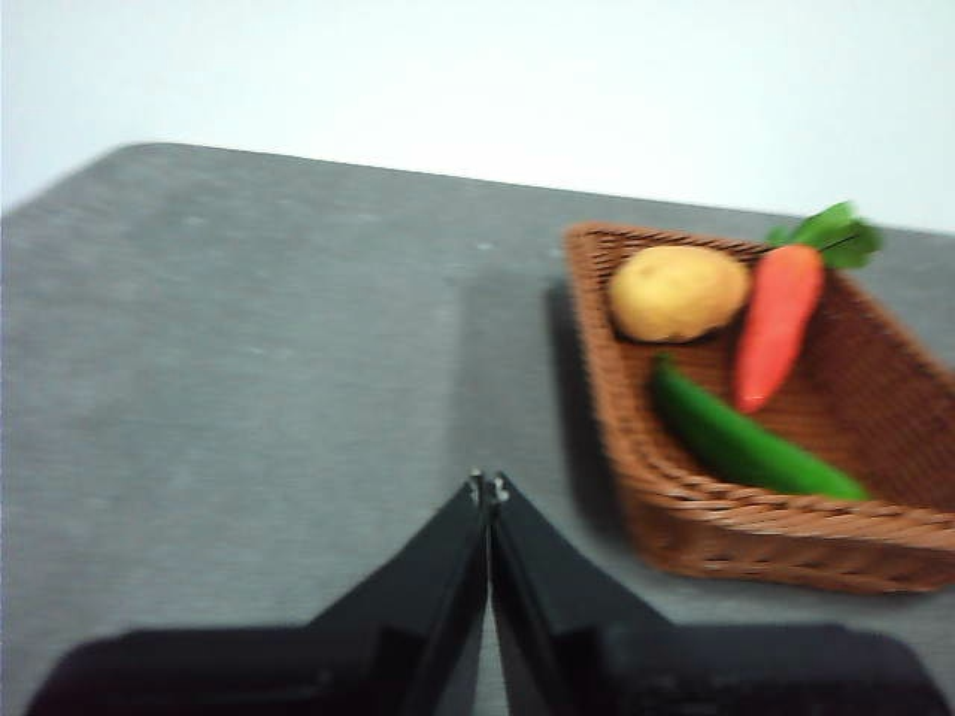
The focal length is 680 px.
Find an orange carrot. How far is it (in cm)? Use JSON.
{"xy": [776, 319], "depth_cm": 41.0}
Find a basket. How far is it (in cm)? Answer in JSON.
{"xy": [716, 521], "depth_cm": 23.5}
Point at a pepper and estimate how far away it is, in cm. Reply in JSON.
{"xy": [745, 443], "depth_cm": 31.4}
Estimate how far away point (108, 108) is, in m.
0.683
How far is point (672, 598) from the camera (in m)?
0.274
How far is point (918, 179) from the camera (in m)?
0.729
